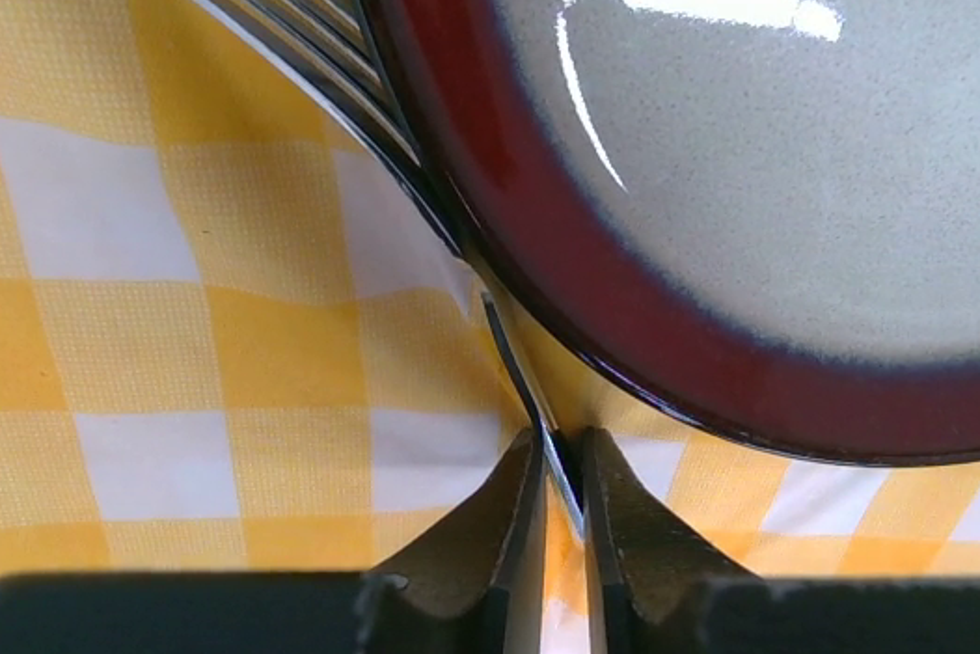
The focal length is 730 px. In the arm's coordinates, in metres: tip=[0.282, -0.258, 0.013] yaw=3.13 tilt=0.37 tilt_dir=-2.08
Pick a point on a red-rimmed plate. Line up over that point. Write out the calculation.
Red-rimmed plate: pixel (811, 164)
Spot straight below the gripper: (564, 442)
Error right in the picture ≈ 0.037 m
Error up in the picture ≈ 0.058 m
Picture right, in the arm's axes = (cos(yaw), sin(yaw)) = (cos(3.13), sin(3.13)) = (-1.000, 0.012)
Picture up, in the arm's axes = (-sin(yaw), cos(yaw)) = (-0.012, -1.000)
Move = error right * picture right + error up * picture up = 0.037 * (-1.000, 0.012) + 0.058 * (-0.012, -1.000) = (-0.038, -0.058) m
Target = tip + move = (0.282, -0.258) + (-0.038, -0.058) = (0.244, -0.316) m
Distance to move = sqrt((-0.038)^2 + (-0.058)^2) = 0.069 m
Lined up to begin with (within 0.02 m)? 0.069 >= 0.02, so no
